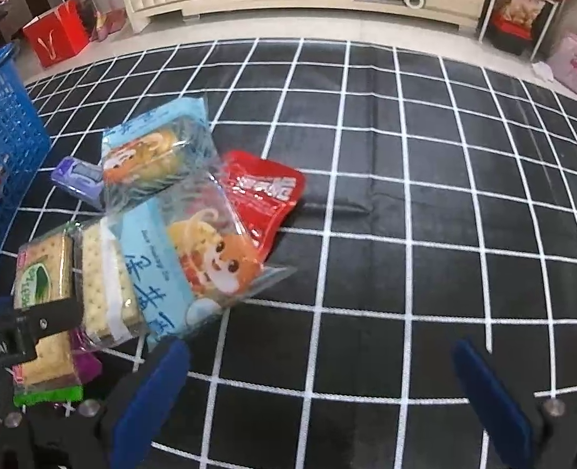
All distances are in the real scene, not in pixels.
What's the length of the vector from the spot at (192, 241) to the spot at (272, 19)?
Best guess: 140.9 cm.
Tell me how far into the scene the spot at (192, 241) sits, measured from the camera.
The camera is 15.6 cm from the spot at (192, 241).
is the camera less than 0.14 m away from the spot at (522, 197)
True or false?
false
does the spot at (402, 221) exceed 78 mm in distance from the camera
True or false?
true
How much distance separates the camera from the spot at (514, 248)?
Maybe 17.3 cm.
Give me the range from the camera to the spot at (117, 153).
About 19.2 cm.
